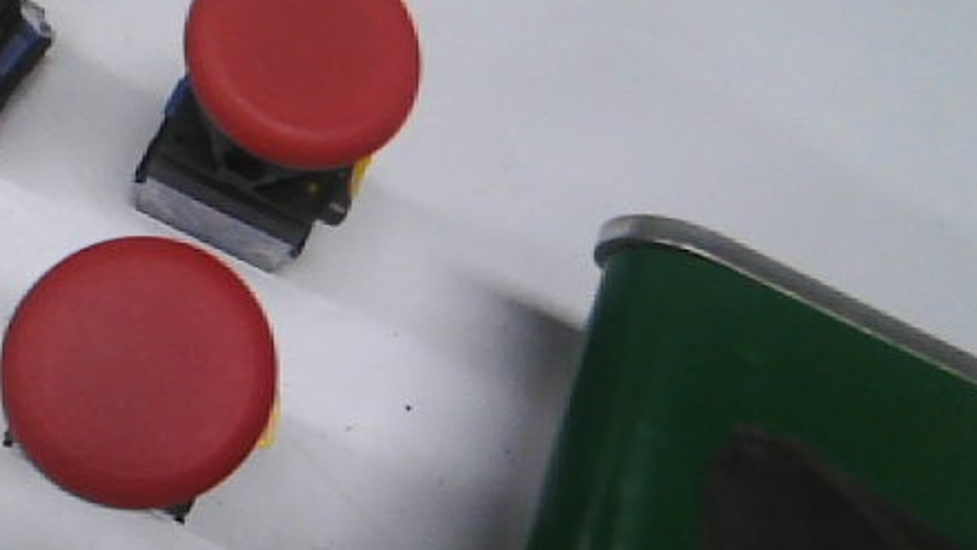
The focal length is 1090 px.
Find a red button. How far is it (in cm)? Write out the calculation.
Pixel: (139, 346)
Endpoints: (1, 372), (274, 372)
Apparent size = 274 - 1 = 273 px
True size: about 3.8 cm
Depth = focal length * true size / apparent size = 1090 * 3.8 / 273 = 15.2 cm
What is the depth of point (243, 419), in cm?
15.3
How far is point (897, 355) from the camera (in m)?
0.189
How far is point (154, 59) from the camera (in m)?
0.244
